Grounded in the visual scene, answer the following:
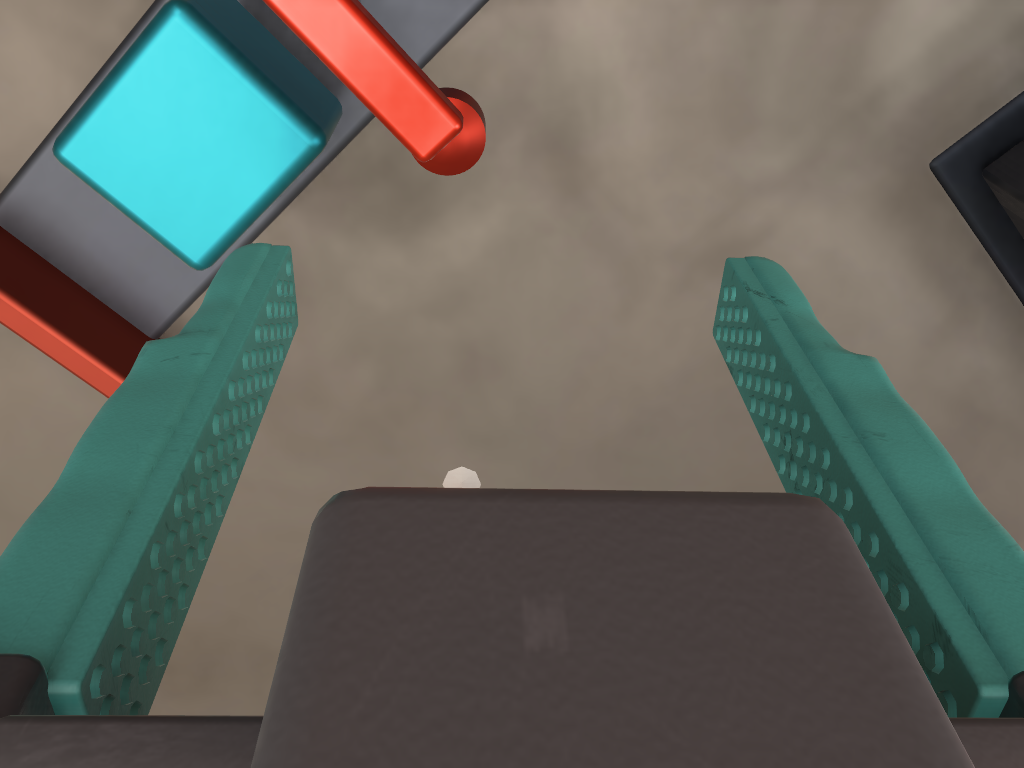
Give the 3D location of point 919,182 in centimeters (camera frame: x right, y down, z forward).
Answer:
(12.2, -6.0, 26.1)

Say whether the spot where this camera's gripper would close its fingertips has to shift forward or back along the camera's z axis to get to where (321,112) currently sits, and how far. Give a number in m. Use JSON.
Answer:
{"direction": "forward", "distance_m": 0.039}

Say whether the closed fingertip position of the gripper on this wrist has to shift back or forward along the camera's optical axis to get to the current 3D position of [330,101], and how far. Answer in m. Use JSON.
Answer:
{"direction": "forward", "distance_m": 0.050}

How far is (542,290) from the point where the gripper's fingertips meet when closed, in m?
0.110

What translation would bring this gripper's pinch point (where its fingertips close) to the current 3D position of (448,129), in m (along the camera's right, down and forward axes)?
(-0.012, -0.031, 0.001)

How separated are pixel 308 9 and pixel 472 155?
4.1 centimetres

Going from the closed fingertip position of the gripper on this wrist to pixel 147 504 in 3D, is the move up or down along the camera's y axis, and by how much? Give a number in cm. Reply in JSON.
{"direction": "down", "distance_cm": 3.1}

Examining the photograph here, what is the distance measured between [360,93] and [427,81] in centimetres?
1.3

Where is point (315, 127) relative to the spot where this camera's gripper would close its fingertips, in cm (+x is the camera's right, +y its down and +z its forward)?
(-4.4, -4.1, 3.1)

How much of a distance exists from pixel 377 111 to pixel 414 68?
0.42 inches

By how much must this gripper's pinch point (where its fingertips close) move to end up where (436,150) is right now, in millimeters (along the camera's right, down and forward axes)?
(-14, -28, 4)

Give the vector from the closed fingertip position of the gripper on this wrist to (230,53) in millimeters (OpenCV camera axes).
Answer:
(-61, -54, 22)

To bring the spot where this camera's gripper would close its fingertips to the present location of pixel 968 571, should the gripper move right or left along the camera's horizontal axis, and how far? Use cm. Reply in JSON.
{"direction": "right", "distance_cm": 4.9}

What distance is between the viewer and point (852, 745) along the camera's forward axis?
0.037m

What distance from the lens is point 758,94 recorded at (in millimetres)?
246

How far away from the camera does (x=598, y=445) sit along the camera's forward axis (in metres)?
0.309

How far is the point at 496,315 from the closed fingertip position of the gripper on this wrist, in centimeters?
11.3

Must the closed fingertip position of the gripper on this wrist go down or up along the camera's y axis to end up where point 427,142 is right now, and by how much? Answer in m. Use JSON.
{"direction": "up", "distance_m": 0.029}

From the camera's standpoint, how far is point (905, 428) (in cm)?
11.6

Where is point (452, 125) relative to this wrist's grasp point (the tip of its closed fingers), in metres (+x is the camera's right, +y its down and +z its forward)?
(-0.011, -0.032, 0.001)
